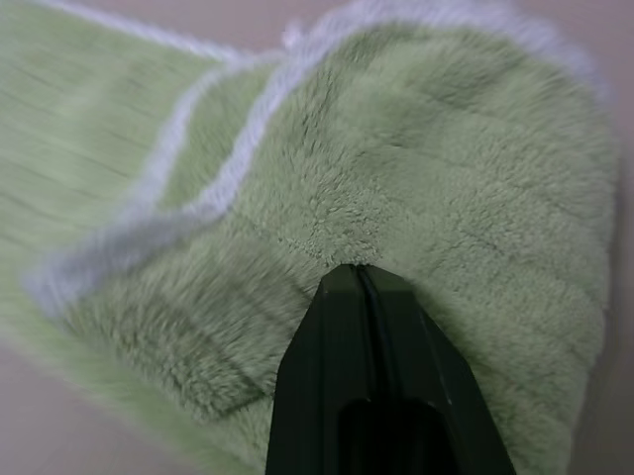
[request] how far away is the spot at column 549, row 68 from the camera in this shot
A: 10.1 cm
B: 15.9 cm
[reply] A: 10.1 cm
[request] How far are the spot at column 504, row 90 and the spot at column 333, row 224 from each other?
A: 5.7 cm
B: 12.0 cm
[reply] A: 5.7 cm
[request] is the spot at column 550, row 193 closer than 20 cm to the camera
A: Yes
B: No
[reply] A: Yes
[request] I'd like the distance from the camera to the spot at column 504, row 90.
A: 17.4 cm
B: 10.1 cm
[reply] B: 10.1 cm
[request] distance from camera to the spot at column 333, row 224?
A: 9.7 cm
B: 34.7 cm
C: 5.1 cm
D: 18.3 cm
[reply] A: 9.7 cm
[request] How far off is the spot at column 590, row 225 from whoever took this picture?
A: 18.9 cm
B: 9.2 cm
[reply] B: 9.2 cm
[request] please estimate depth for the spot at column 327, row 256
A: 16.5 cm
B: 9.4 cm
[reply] B: 9.4 cm
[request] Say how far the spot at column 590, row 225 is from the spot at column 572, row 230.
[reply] 0.6 cm
